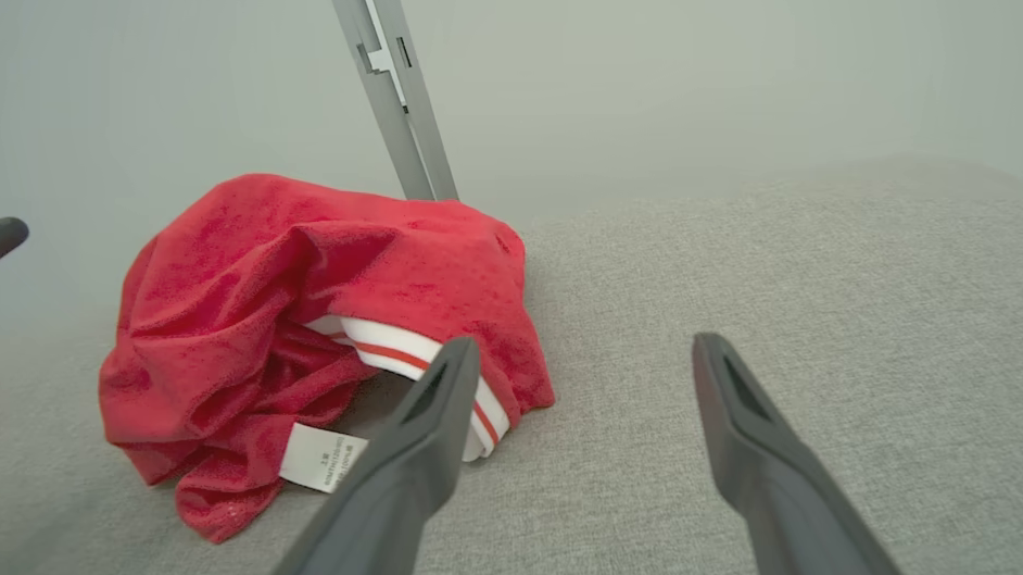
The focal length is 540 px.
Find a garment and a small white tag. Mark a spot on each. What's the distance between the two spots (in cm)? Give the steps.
Garment: pixel (307, 285), depth ≈ 21.9 cm
Small white tag: pixel (321, 453), depth ≈ 23.0 cm
Difference across the image ≈ 7.2 cm
Depth difference = 23.0 - 21.9 = 1.1 cm
Total distance = √(difference across the image² + depth difference²) = √(7.2² + 1.1²) = 7.3 cm
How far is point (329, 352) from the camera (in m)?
0.243
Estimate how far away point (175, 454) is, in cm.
23.6
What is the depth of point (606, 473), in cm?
22.0
